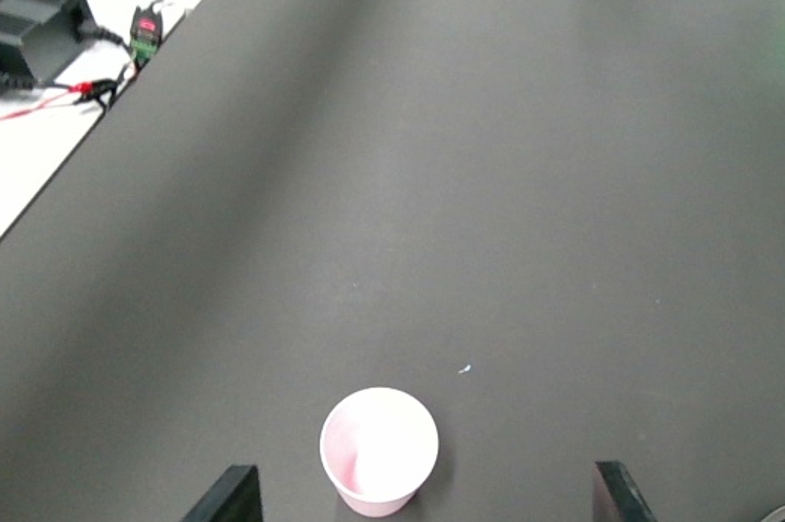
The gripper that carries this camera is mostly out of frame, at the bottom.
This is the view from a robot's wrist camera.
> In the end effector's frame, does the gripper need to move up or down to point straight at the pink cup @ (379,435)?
down
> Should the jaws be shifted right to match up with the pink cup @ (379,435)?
no
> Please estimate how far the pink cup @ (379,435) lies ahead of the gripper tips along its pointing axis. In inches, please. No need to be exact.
11in
